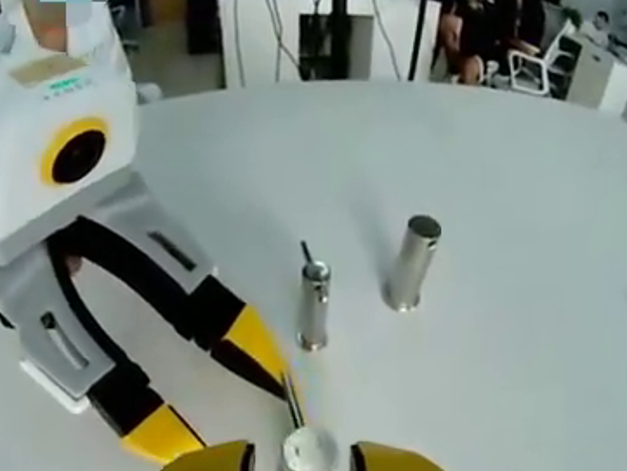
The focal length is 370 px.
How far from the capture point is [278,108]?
0.448 m

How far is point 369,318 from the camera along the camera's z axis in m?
0.230

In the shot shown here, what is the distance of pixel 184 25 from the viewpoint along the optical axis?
3350 mm

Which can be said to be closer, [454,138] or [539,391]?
[539,391]

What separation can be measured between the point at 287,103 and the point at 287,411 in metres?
0.385

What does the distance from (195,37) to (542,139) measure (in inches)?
138.93

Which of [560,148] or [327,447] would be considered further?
[560,148]

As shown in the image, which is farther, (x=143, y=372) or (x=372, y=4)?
(x=372, y=4)

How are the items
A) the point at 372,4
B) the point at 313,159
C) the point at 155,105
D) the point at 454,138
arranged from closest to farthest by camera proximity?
the point at 313,159
the point at 454,138
the point at 155,105
the point at 372,4

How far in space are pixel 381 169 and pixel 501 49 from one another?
6.757 feet

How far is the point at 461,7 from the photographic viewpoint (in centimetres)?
174.0

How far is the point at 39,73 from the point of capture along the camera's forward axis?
8.3 centimetres

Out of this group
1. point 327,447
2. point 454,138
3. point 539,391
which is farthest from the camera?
point 454,138

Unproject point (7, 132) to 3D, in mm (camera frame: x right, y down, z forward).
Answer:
(-81, -32, 72)

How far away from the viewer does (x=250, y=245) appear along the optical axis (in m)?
0.272

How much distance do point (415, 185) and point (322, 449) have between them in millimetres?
274

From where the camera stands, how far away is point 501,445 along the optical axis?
0.167 metres

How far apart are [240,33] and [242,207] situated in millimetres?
1762

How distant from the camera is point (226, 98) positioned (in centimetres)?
47.6

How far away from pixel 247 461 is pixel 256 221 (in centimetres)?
21.7

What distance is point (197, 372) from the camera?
19.6cm

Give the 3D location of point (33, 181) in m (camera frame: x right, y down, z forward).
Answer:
(-0.086, -0.020, 0.090)

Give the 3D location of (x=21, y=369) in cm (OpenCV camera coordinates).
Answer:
(-19.9, 8.6, 18.1)
